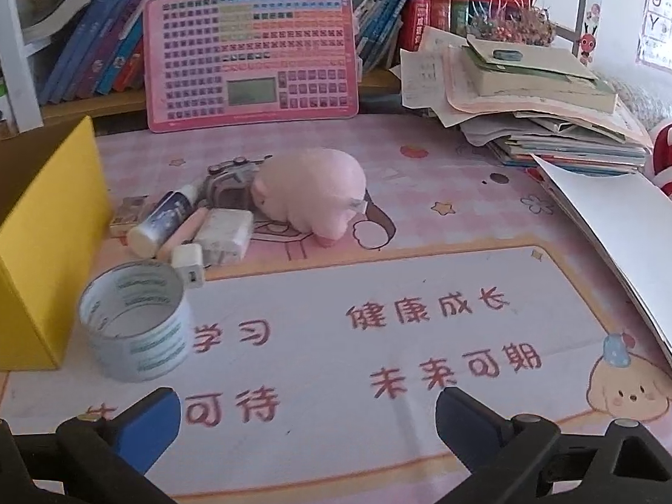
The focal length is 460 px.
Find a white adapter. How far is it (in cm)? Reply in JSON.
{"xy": [224, 235], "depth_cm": 38.1}
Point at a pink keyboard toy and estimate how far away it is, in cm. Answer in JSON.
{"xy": [251, 56], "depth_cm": 59.7}
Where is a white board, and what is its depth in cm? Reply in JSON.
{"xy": [666, 271], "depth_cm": 35.1}
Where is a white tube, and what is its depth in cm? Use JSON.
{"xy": [160, 222], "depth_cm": 39.1}
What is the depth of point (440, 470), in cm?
24.7
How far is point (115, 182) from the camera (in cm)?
51.4
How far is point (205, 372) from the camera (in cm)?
30.6
